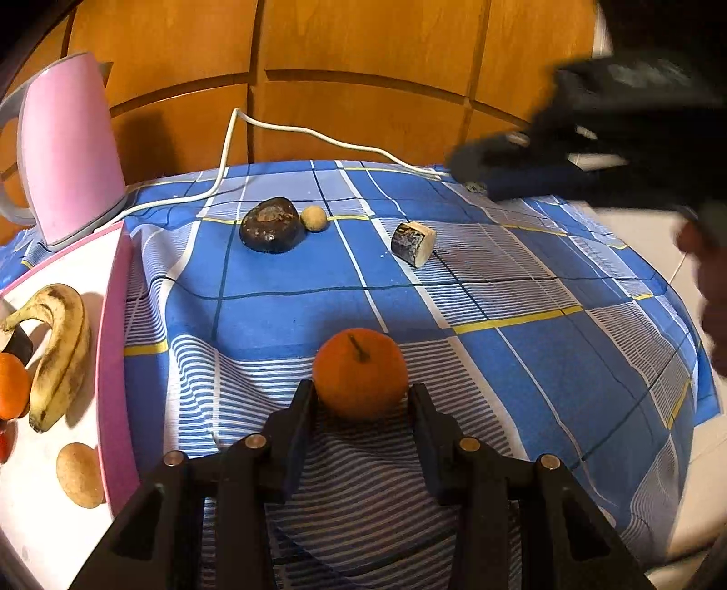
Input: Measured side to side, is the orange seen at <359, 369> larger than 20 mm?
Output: yes
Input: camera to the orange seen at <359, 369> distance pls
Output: 4.0 in, roughly.
